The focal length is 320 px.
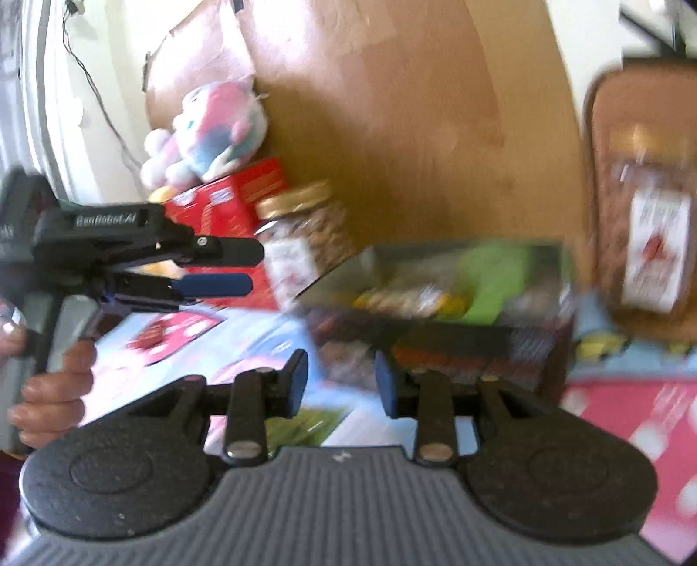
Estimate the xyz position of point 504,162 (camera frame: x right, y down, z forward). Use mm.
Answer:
(176, -128, 301)

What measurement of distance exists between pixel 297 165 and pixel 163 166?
203 millimetres

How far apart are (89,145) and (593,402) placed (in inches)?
37.57

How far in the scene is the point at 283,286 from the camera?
36.4 cm

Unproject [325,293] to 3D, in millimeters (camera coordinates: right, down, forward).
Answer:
(-12, 10, 264)

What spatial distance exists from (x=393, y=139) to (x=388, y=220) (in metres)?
0.106

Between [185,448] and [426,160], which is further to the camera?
[426,160]

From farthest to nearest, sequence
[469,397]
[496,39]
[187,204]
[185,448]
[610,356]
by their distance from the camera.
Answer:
[187,204], [496,39], [610,356], [469,397], [185,448]

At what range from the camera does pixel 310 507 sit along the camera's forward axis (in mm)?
42

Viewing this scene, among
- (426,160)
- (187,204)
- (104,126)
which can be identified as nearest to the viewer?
(426,160)

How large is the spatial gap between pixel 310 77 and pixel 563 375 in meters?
0.413

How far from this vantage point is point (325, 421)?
22.1cm

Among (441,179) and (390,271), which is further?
(441,179)

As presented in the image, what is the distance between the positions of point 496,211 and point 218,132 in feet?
1.134

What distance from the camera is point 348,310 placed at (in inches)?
8.15

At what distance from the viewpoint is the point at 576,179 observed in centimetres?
26.3

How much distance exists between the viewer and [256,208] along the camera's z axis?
370 mm

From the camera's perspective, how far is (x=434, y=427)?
65mm

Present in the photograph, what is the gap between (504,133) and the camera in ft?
0.932

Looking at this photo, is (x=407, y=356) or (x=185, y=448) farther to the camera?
(x=407, y=356)

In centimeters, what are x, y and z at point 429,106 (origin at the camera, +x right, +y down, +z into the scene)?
(9.7, -19.2, 31.1)

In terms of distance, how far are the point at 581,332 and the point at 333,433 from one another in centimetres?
21.8

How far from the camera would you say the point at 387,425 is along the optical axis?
0.668 feet
